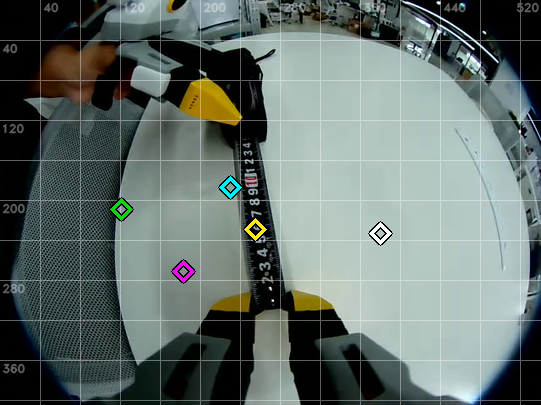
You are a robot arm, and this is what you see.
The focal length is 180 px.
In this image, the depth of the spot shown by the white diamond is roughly 13.3 cm.
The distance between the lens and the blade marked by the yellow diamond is 12.6 cm.
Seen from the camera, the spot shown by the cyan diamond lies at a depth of 15.5 cm.
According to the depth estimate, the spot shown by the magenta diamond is 13.2 cm from the camera.
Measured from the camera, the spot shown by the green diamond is 15.7 cm away.
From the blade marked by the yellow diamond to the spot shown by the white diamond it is 10.6 cm.
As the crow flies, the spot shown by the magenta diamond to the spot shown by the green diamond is 12.0 cm.
